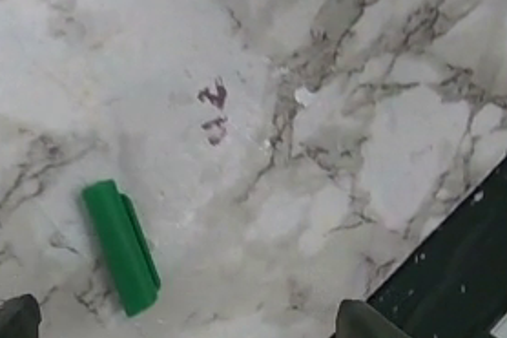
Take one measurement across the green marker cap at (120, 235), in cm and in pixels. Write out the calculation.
Real size: about 4.1 cm
Endpoints: (100, 181), (147, 308)
Size in the image = sqrt((147 - 100)^2 + (308 - 181)^2) = 135 px
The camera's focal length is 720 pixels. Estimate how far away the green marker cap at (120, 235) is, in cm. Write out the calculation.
Distance = focal length * real size / size in the image = 720 * 4.1 / 135 = 21.9 cm
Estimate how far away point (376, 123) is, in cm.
26.1
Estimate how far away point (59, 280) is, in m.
0.222
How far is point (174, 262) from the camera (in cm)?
23.5
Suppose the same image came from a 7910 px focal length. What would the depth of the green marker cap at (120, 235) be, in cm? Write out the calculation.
Distance = focal length * real size / size in the image = 7910 * 4.1 / 135 = 240.2 cm
